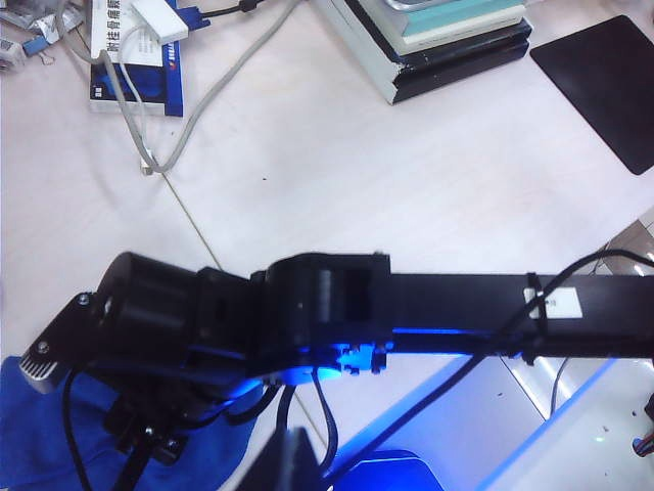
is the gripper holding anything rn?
Nothing that I can see

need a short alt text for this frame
A black robot arm with blue lighting reaches over a pale, cluttered tabletop.

If the hand keeps moving straight where it points, how far until the fingertips are level with the rag at (41, 431)? Measure in cm.
18.9cm ahead.

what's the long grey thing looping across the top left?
A cable

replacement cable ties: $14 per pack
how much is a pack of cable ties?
A pack of cable ties is $14.

